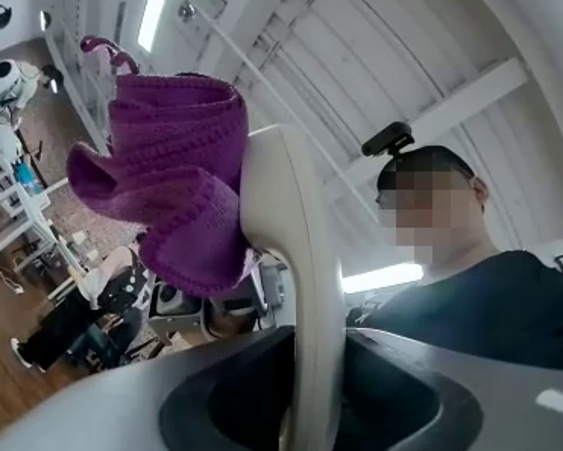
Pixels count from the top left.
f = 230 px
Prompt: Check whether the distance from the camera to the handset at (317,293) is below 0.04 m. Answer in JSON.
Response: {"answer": false}

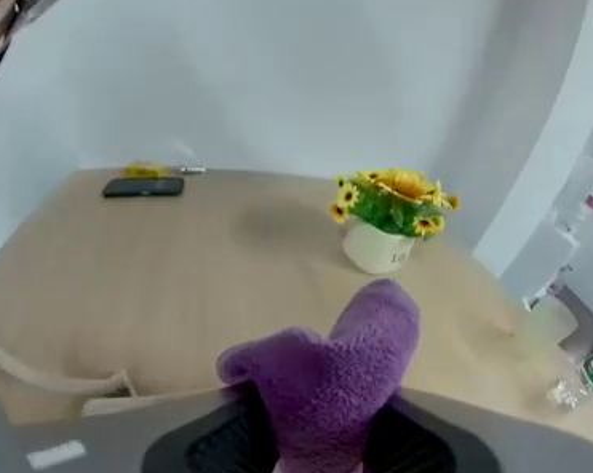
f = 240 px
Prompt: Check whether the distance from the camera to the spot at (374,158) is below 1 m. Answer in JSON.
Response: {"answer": true}

